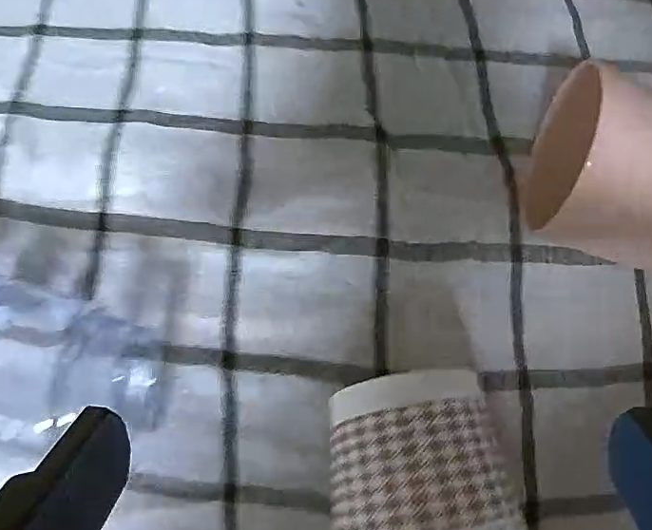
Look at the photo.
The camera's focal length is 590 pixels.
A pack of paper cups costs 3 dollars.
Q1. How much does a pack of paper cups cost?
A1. 3 dollars

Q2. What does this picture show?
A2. A pink cup, a patterned cup and a clear plastic cup lie on a white cloth with dark grid lines, with parts of a gripper at the lower edges.

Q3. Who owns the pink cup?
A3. Can't tell from the photo.

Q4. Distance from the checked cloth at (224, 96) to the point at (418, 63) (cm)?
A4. 9.3 cm or so.

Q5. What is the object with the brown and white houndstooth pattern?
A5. It looks like a paper cup.

